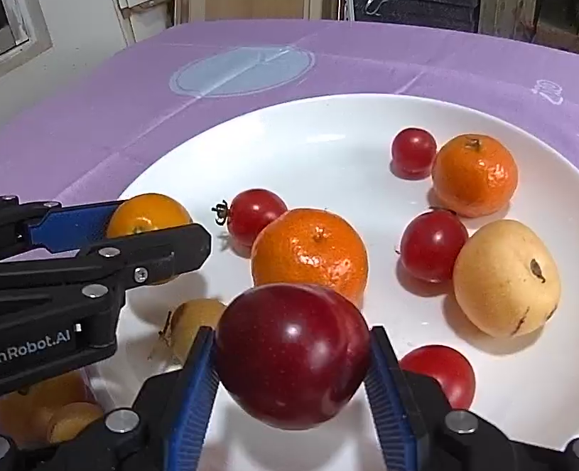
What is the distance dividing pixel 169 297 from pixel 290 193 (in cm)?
9.8

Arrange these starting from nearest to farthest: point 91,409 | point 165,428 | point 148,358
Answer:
point 165,428
point 91,409
point 148,358

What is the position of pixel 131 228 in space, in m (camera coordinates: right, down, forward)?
(-0.061, -0.003, 0.161)

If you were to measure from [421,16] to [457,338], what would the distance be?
1240mm

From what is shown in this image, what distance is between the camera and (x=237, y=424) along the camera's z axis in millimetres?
154

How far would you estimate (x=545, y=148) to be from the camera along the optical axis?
21.5 centimetres

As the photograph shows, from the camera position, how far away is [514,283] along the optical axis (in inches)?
5.75

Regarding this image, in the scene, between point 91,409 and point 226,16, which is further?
point 226,16

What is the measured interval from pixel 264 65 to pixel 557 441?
0.446m

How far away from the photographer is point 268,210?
0.213 metres

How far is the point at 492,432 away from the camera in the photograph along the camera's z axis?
72 mm

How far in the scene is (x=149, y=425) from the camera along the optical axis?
7.9 centimetres

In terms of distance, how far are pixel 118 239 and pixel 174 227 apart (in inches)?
1.06

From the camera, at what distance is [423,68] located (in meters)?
0.404

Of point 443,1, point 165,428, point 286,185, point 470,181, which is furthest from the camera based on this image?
point 443,1

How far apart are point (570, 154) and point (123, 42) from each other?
150.2 centimetres

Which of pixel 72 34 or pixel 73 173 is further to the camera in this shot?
pixel 72 34

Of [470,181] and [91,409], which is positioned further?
[470,181]

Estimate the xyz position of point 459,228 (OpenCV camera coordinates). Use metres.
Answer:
(0.074, -0.003, 0.181)

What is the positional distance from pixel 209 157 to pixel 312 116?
7.5 cm

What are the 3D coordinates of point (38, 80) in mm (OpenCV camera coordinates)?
(-797, -491, 1157)

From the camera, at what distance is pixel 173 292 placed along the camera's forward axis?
0.211 metres

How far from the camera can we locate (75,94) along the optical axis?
0.498m
